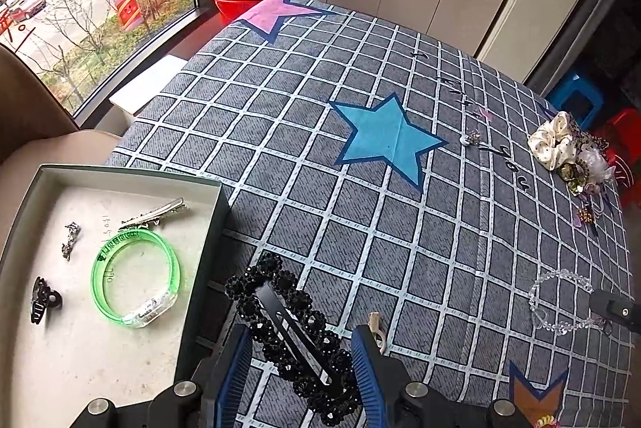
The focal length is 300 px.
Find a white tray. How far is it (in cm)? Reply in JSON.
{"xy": [79, 365], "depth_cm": 18.3}
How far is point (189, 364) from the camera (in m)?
0.196
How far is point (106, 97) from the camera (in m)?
0.770
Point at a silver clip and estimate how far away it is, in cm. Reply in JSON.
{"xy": [154, 216], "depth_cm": 22.2}
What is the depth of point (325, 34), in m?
0.346
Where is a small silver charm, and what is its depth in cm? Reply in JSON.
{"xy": [73, 229], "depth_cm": 21.5}
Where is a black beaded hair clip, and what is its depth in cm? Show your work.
Pixel: (299, 358)
Opposite edges: (269, 360), (326, 320)
Size in pixels = √((326 - 269)² + (360 - 320)²) = 70 px
Actual size ≈ 2.9 cm
Distance = focal length × actual size / size in pixels = 300 × 2.9 / 70 = 12.4 cm
